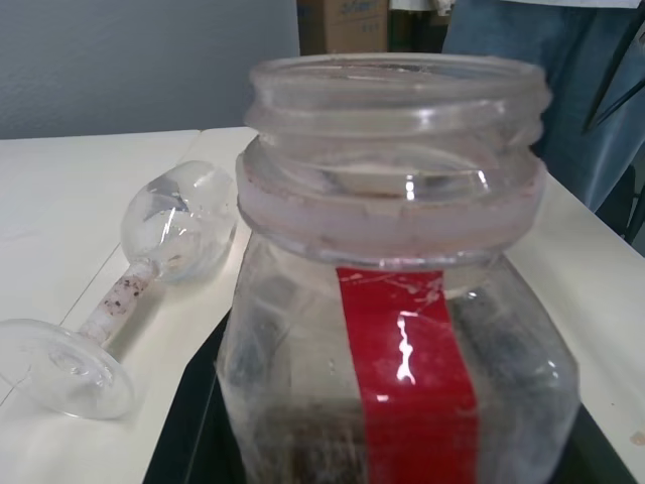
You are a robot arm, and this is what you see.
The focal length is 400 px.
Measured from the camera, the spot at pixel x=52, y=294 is 0.291 m away.
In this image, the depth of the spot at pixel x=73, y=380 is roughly 0.219 m.
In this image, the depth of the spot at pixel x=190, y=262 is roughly 0.291 m.
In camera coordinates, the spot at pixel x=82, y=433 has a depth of 0.198 m.
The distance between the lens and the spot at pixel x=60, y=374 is 0.218 m.
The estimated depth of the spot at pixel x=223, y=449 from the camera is 0.061 m.
